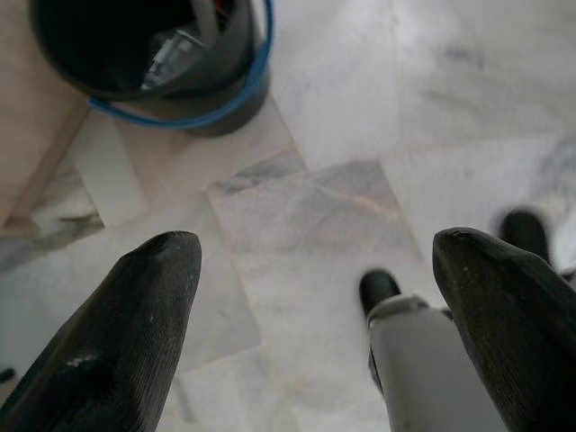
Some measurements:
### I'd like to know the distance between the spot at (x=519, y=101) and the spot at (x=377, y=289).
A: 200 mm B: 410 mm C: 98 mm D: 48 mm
B

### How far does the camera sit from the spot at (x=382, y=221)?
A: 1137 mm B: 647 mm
B

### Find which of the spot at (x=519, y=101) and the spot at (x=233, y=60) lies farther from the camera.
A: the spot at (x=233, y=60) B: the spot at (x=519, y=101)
B

